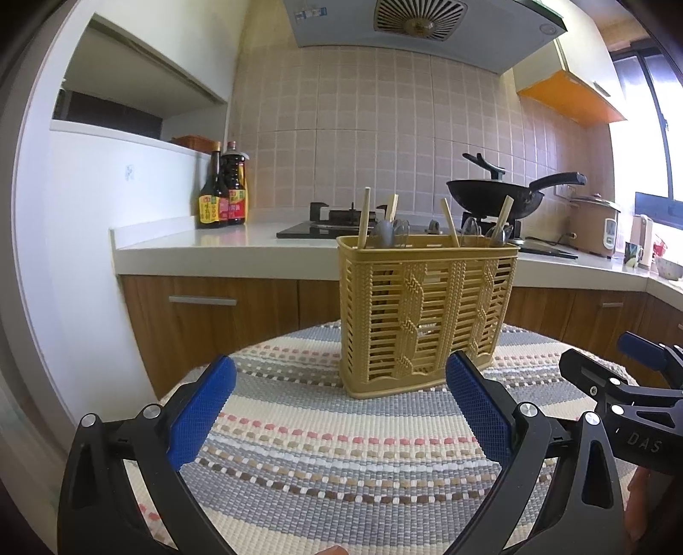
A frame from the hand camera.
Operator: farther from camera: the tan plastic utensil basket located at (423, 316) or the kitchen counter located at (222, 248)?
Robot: the kitchen counter
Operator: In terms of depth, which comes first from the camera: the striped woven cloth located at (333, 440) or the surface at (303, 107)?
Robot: the striped woven cloth located at (333, 440)
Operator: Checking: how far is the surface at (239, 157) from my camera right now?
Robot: 77.7 cm
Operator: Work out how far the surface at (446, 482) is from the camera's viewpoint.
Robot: 14.4 cm
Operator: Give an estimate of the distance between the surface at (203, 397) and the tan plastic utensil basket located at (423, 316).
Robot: 19.2 cm
